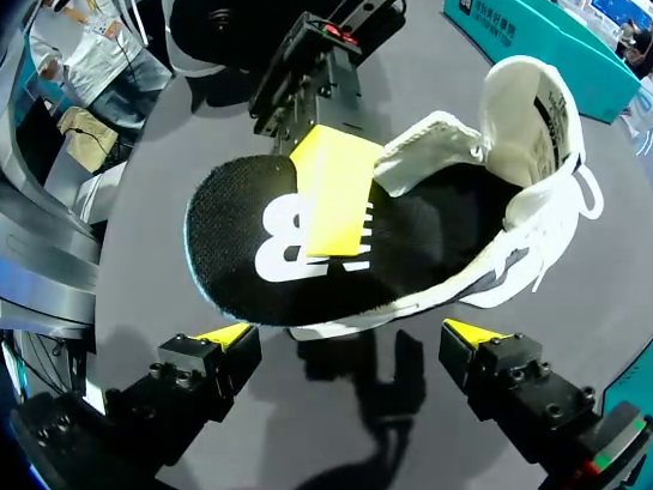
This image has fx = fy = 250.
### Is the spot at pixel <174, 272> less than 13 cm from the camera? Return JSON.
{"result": false}

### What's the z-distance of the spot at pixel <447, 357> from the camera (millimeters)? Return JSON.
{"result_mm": 98}

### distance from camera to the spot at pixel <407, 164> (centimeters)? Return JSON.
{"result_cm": 14.1}

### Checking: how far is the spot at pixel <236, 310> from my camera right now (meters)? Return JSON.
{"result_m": 0.070}

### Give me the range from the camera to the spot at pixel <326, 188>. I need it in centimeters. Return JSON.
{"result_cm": 7.6}

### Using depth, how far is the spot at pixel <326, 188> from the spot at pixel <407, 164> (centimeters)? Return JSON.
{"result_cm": 8.7}

